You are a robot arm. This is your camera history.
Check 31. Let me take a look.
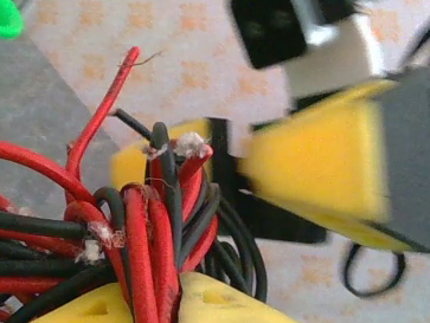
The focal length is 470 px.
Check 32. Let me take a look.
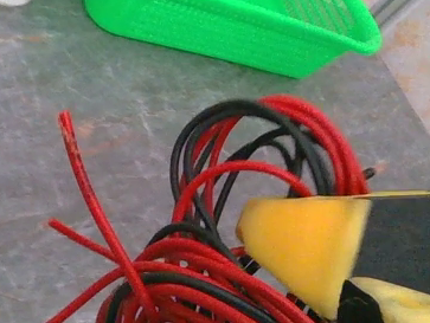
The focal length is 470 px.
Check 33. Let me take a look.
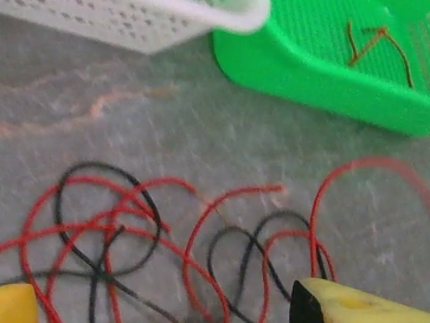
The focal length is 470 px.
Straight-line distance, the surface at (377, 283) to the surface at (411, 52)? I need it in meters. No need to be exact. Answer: 0.32
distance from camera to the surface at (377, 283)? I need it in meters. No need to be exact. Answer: 0.45
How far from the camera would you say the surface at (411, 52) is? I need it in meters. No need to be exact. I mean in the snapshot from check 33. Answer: 0.63
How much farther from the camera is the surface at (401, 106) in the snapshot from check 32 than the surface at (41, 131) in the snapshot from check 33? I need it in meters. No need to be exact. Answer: 0.43
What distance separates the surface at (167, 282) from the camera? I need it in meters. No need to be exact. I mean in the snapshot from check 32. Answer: 0.13
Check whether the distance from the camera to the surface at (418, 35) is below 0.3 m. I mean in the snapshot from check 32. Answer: no
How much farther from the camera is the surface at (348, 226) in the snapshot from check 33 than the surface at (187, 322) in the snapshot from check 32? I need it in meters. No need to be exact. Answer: 0.33
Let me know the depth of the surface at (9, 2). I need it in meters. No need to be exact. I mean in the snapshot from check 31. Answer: 0.53
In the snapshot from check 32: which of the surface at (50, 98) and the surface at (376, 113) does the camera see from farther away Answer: surface at (376, 113)
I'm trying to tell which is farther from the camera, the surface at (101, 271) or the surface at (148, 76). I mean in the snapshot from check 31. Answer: surface at (148, 76)
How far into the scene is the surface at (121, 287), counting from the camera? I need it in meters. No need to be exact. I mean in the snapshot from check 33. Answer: 0.30
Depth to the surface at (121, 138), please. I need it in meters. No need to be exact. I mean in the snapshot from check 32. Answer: 0.39
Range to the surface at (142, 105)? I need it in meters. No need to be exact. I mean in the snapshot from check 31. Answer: 0.78
